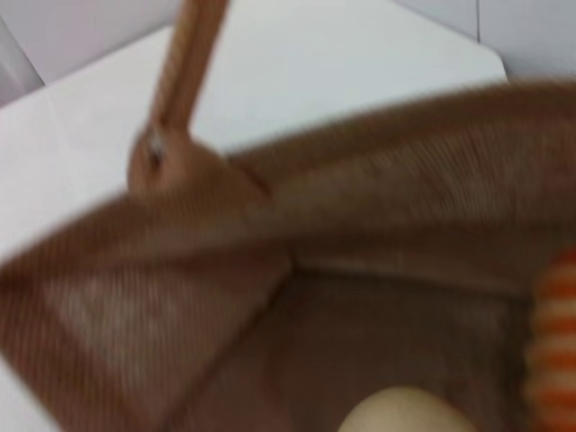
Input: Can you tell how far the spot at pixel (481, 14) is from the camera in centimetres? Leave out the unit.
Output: 50.8
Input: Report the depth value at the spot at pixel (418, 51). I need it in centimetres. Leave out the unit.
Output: 56.0
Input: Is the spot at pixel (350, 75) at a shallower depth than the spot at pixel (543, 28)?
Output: No.
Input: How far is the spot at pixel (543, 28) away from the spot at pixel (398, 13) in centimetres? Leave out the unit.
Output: 21.0
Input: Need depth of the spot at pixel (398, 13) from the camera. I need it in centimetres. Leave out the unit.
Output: 62.3
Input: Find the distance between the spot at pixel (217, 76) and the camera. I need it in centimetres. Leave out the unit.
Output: 64.0
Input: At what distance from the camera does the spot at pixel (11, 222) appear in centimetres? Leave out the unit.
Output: 55.6
